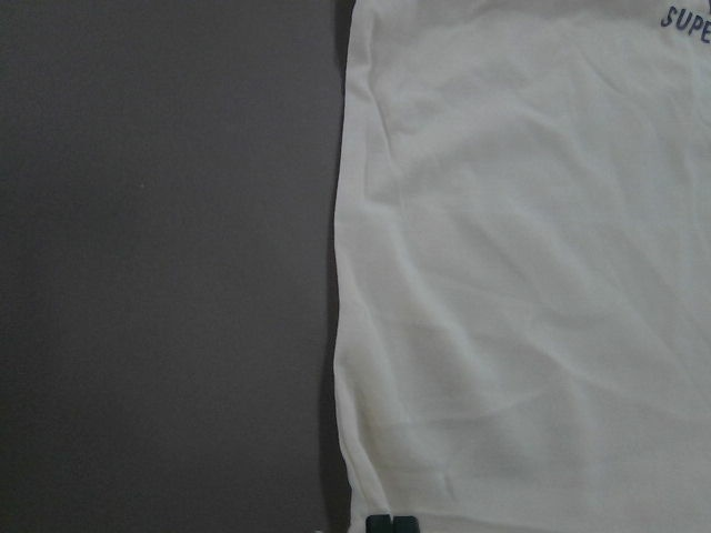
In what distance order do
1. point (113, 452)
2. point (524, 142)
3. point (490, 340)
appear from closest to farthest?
point (113, 452) < point (490, 340) < point (524, 142)

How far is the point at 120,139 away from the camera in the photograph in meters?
0.193

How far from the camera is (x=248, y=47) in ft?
0.687

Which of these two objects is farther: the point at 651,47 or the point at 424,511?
the point at 651,47

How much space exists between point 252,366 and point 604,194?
0.155 m

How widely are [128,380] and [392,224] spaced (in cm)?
10.7

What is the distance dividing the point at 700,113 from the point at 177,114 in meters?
0.222

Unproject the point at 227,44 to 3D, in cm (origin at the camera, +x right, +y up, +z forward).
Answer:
(-5.2, 9.1, 20.9)

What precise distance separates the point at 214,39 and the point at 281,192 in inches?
2.80

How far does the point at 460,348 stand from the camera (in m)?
0.187

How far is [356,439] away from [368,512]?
0.075 ft

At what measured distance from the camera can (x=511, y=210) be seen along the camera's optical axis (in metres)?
0.204

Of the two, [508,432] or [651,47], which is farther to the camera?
[651,47]

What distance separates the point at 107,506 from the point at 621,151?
0.234 metres

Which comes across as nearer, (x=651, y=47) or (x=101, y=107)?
(x=101, y=107)

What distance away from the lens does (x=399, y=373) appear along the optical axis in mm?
182

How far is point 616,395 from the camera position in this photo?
0.626 feet

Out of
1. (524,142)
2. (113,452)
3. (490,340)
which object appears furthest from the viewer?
(524,142)

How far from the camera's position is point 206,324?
180 mm

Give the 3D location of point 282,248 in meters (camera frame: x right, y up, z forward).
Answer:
(-0.027, 0.008, 0.190)

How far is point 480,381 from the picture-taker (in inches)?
7.29

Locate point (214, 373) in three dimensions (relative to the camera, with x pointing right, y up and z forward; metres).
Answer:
(-0.048, -0.036, 0.176)

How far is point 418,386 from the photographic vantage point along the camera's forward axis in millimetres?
182
